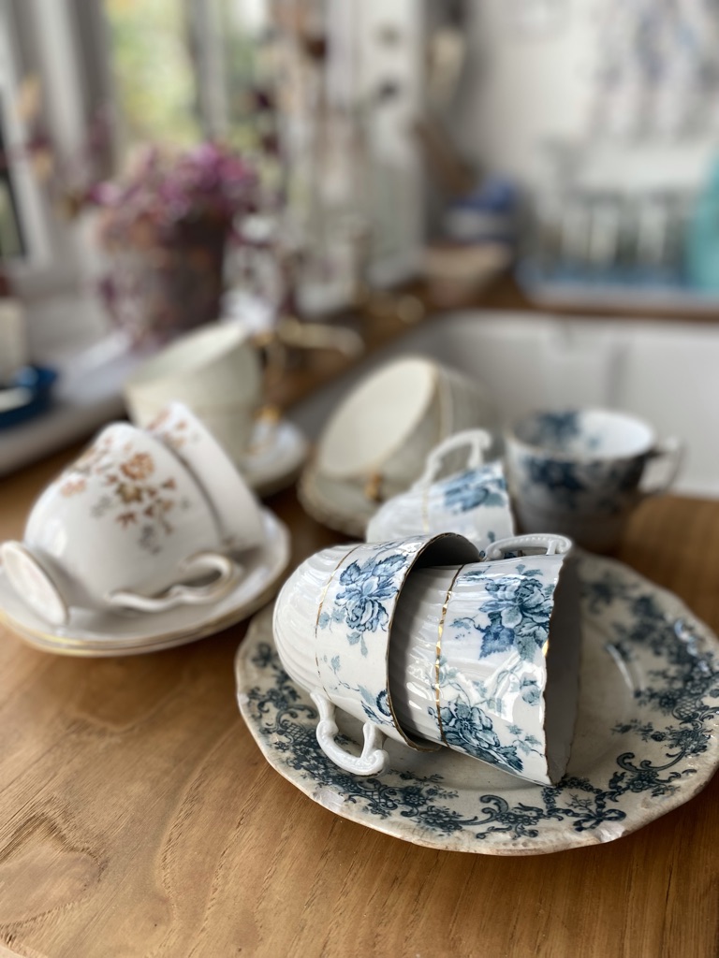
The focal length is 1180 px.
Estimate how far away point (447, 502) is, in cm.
48.0
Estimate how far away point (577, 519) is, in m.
0.553
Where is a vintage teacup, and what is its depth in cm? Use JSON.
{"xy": [492, 656], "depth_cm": 40.8}
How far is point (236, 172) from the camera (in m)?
0.759
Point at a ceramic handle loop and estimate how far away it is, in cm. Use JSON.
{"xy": [183, 589], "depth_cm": 49.8}
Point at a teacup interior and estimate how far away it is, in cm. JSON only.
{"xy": [586, 433], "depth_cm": 59.7}
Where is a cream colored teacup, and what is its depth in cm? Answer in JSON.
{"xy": [398, 424], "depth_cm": 61.4}
